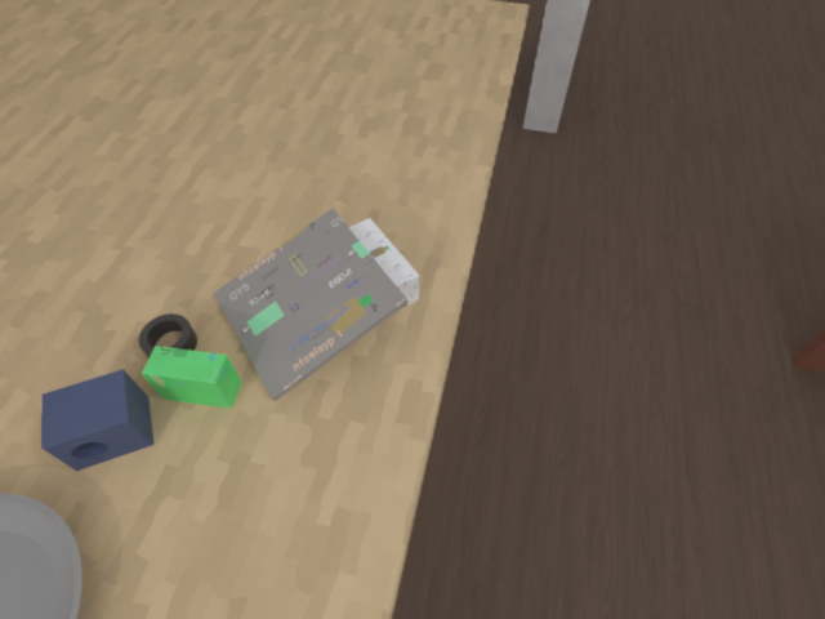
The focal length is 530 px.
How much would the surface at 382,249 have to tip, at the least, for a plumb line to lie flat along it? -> 90 deg
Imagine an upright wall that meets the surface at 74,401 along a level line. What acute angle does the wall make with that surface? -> 90 deg
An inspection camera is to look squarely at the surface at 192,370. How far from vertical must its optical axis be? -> 0 deg
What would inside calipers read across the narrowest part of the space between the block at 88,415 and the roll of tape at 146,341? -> 3 centimetres
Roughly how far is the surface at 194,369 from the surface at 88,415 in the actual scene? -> 8 centimetres
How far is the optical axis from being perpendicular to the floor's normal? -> 54 deg
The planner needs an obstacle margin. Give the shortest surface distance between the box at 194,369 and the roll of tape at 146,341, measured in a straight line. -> 1 centimetre
